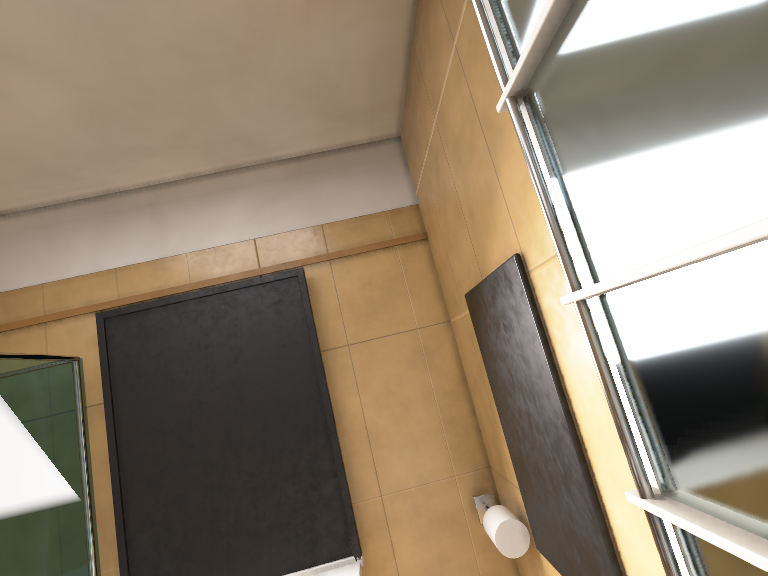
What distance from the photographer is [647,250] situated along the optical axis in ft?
1.284

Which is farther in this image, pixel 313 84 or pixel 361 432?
pixel 361 432

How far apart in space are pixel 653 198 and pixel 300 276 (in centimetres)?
138.8

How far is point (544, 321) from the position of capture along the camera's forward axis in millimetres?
830

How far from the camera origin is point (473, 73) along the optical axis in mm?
901

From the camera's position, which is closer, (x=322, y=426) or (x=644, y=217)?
(x=644, y=217)

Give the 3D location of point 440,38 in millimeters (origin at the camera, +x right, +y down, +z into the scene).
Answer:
(152, -672, 1056)

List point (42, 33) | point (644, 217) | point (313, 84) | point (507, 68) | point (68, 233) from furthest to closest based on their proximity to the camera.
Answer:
point (68, 233), point (313, 84), point (42, 33), point (507, 68), point (644, 217)

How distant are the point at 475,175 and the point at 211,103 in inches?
38.54

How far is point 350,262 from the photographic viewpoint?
172.3cm

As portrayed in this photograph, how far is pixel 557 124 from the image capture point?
19.31 inches

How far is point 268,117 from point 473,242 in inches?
37.39

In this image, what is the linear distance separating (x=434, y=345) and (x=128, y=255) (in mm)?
1372

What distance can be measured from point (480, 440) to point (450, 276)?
67.9 centimetres

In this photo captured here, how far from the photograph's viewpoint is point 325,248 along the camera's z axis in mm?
1732

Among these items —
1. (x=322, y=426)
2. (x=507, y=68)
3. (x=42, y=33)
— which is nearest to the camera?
(x=507, y=68)

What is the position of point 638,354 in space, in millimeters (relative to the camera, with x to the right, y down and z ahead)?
(285, 74, 439)

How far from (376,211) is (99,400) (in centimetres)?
137.8

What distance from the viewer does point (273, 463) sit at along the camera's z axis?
1480 mm

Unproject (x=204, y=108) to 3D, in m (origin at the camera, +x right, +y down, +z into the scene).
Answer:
(-0.637, -0.637, 1.390)

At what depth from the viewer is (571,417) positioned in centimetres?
79.3

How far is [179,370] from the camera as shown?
1538 millimetres
